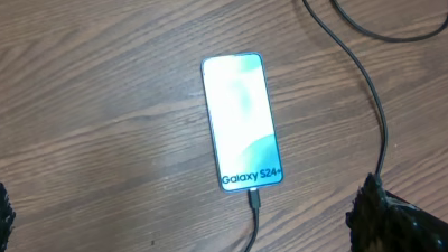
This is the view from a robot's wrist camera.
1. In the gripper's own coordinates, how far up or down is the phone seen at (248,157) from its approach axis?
Down 20.3 centimetres.
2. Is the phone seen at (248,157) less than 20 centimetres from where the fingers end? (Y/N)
N.
